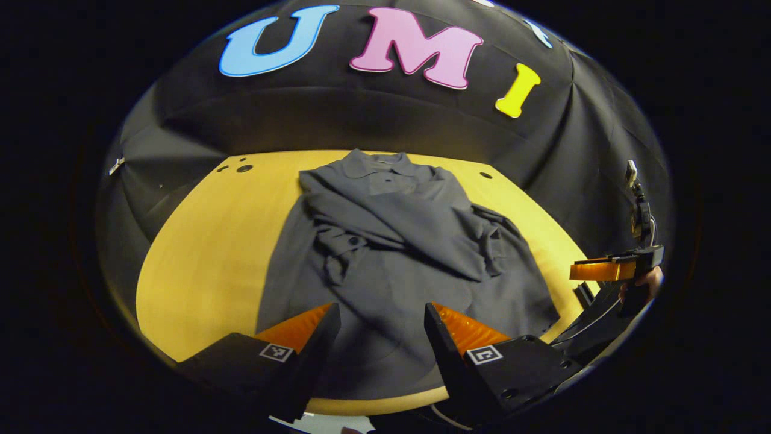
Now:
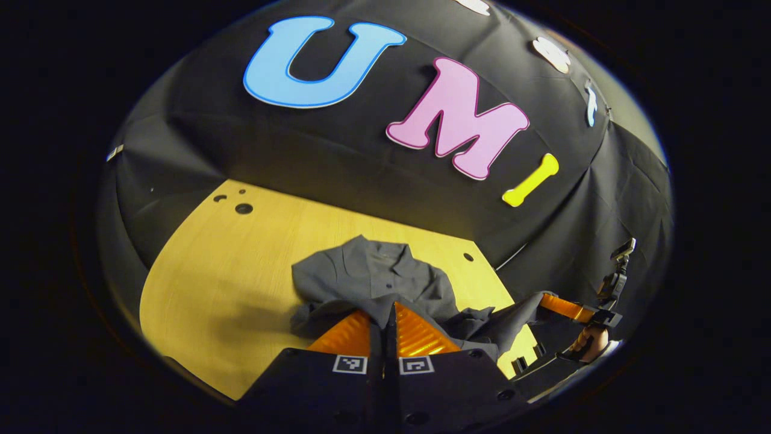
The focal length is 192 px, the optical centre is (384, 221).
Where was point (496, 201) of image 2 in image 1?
[491, 111]
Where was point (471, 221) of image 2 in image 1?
[477, 138]
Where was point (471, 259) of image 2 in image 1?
[489, 177]
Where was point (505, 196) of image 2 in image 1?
[498, 105]
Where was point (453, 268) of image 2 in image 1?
[471, 184]
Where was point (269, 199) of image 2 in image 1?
[269, 157]
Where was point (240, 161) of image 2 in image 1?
[235, 136]
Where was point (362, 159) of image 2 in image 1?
[340, 93]
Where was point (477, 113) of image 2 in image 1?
[427, 37]
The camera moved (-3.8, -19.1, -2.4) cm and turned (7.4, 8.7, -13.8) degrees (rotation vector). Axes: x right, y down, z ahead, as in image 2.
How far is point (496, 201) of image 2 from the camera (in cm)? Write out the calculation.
Same point in image 1: (491, 111)
Lens distortion: too large to triangulate
Depth ≈ 64.2 cm
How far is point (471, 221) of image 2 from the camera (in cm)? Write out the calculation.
Same point in image 1: (477, 138)
Lens distortion: too large to triangulate
Depth ≈ 72.5 cm
